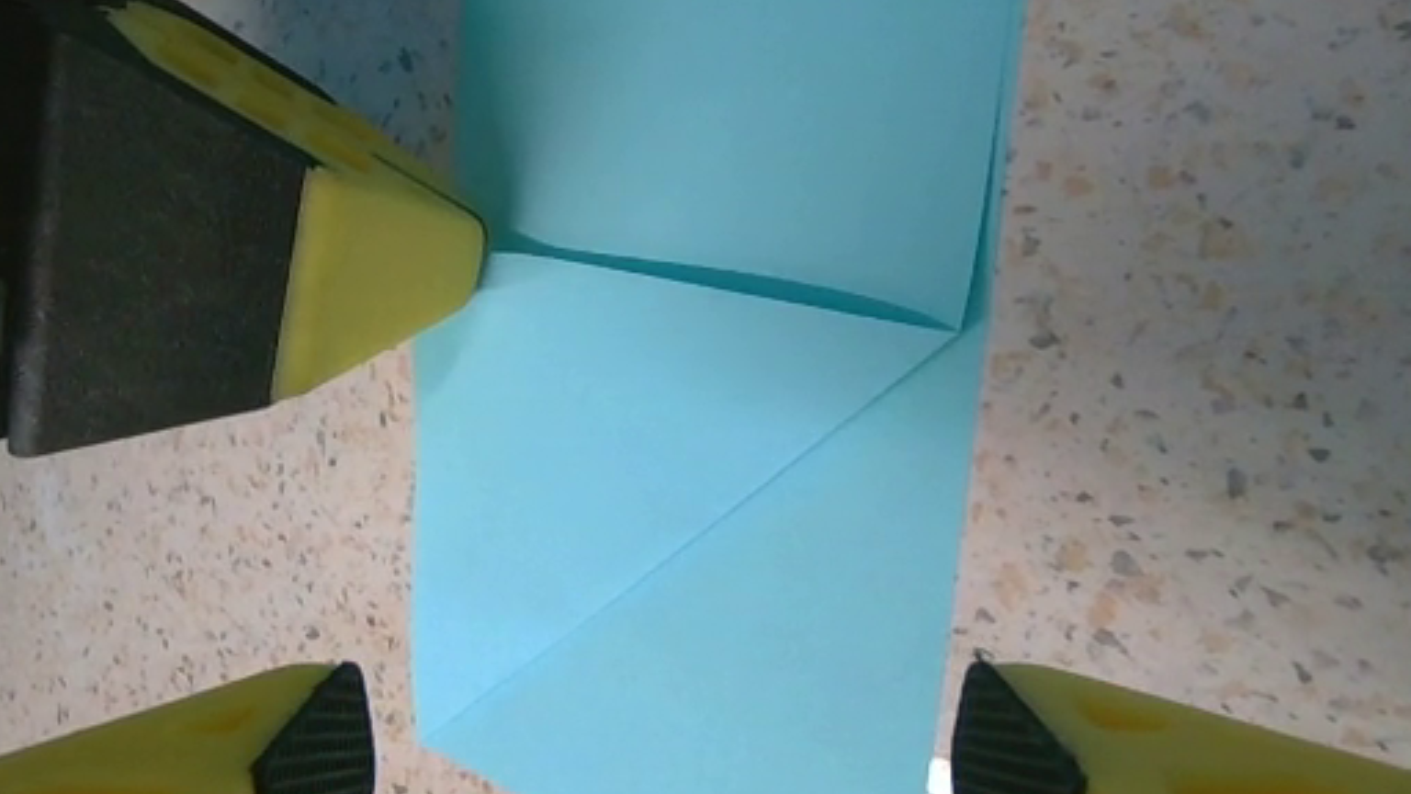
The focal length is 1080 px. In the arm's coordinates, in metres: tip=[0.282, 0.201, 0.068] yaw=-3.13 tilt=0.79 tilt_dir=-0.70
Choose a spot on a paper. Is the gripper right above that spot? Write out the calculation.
Paper: at (726, 169)
Spot straight below the gripper: (941, 585)
Gap right in the image ≈ -0.032 m
Gap up in the image ≈ 0.058 m
Image right, in the arm's axes = (cos(yaw), sin(yaw)) = (cos(-3.13), sin(-3.13)) = (-1.000, -0.012)
Image up, in the arm's axes = (-sin(yaw), cos(yaw)) = (0.012, -1.000)
Move = gap right × image right + gap up × image up = -0.032 × (-1.000, -0.012) + 0.058 × (0.012, -1.000) = (0.033, -0.058) m
Target = tip + move = (0.282, 0.201) + (0.033, -0.058) = (0.315, 0.143) m
Length of the move = √(0.033² + (-0.058)²) = 0.067 m
Lined up (within 0.02 m)? 0.067 ≥ 0.02, so no
